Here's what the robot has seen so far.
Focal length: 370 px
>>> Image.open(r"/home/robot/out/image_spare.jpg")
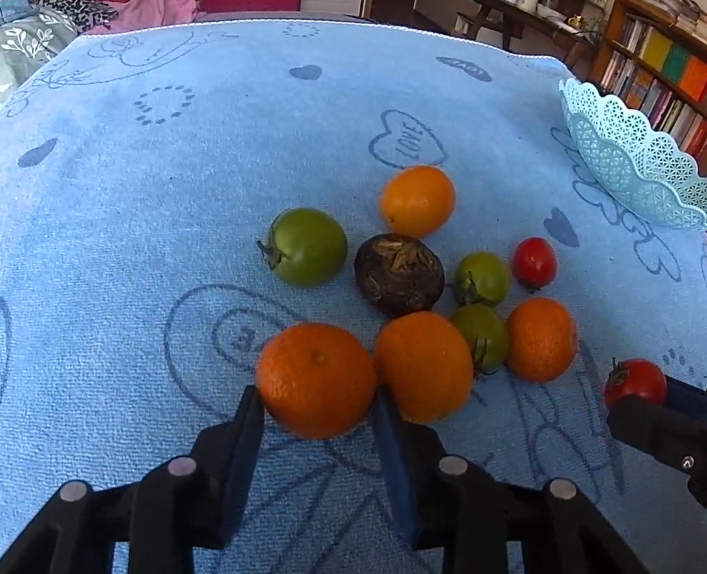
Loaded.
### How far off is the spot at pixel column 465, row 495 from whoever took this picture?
approximately 6.8 cm

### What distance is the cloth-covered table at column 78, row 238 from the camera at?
approximately 15.5 cm

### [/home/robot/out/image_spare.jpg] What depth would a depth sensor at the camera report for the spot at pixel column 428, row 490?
approximately 7.3 cm

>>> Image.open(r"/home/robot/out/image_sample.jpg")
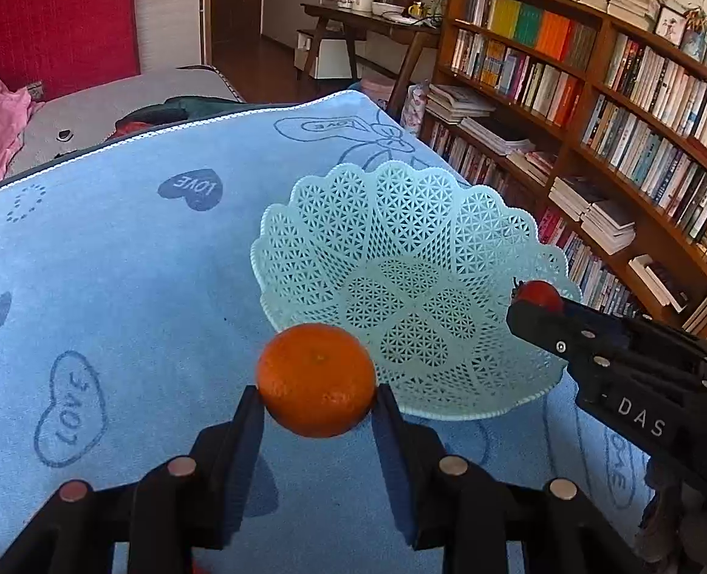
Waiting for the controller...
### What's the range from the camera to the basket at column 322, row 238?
approximately 27.5 cm

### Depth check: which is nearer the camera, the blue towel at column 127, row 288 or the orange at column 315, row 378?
the orange

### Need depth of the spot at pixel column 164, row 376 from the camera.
approximately 20.6 cm

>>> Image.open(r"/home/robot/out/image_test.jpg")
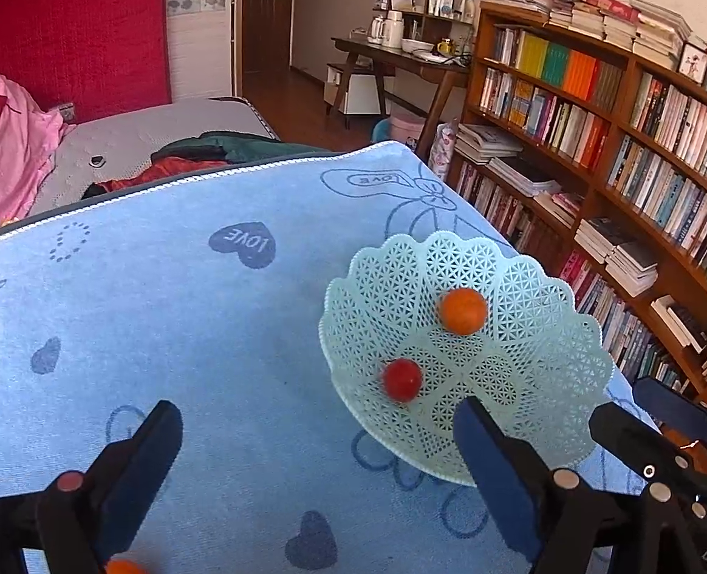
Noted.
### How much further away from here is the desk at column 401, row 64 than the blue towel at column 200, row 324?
approximately 138.8 cm

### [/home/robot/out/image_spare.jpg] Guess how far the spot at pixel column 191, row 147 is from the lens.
approximately 20.9 cm

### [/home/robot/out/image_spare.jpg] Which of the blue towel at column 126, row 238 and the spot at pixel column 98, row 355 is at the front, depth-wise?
the spot at pixel column 98, row 355

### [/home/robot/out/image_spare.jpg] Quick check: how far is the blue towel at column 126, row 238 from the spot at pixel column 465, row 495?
approximately 17.9 cm

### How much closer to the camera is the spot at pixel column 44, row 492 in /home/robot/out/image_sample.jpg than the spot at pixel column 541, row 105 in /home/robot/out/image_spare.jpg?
22.9 cm

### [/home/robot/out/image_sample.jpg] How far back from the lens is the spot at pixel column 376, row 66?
approximately 229.5 cm

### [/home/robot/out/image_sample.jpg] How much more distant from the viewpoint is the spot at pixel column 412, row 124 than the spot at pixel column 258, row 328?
approximately 160.6 cm

